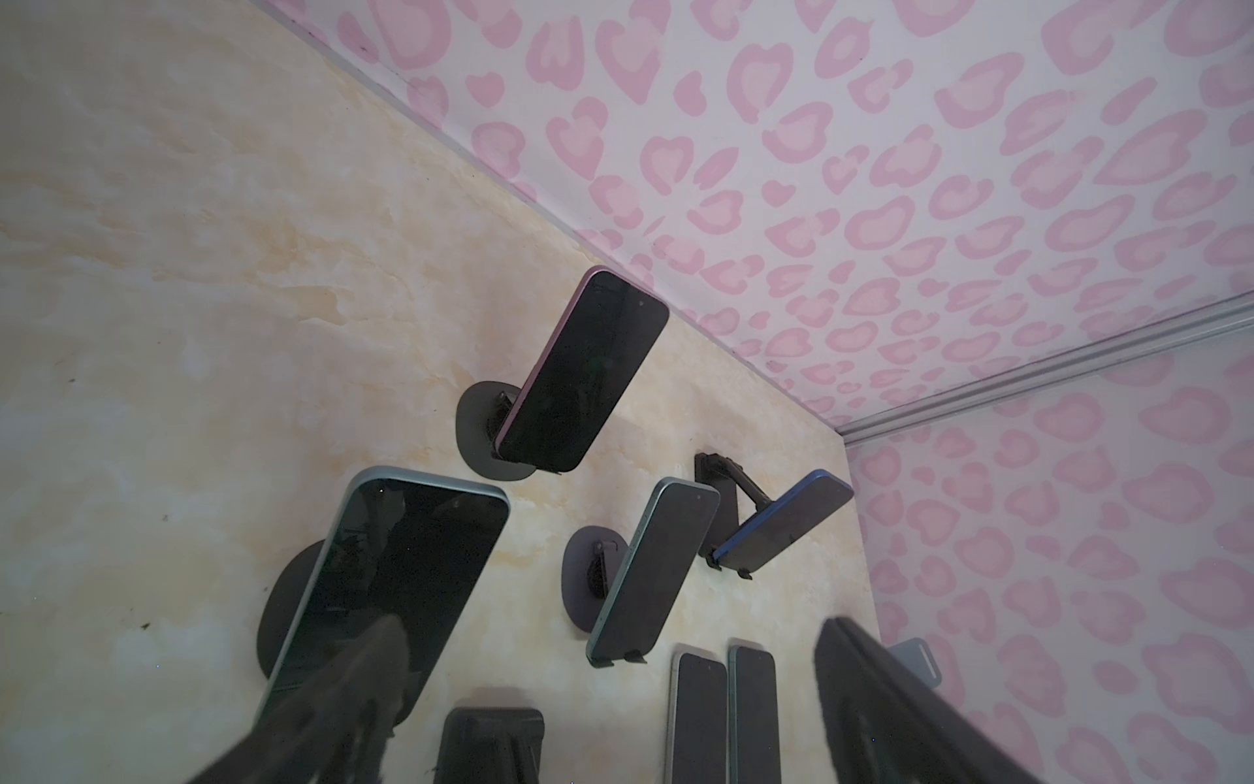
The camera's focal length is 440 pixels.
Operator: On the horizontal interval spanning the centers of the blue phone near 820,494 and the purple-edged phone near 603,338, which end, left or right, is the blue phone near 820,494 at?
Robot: right
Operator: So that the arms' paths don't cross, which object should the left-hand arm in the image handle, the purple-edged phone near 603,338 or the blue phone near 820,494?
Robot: the purple-edged phone
